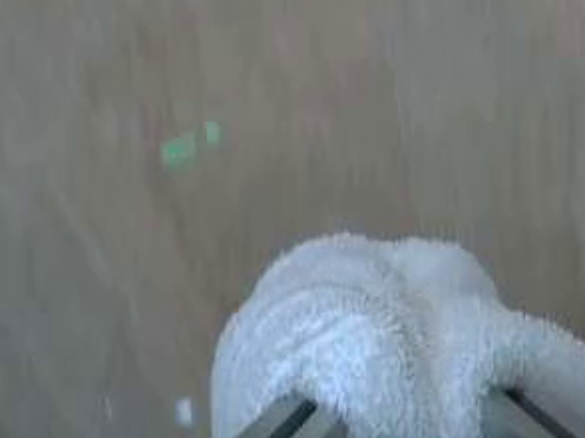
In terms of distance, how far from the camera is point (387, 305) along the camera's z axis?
153 millimetres

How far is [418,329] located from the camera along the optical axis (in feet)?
0.493

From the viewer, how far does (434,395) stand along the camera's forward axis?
14.3 centimetres

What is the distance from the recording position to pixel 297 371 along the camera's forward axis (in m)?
0.151

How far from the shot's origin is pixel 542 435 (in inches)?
5.03

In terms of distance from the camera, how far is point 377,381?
142 millimetres

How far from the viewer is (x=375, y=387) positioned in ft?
0.464

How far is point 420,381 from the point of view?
14.3cm
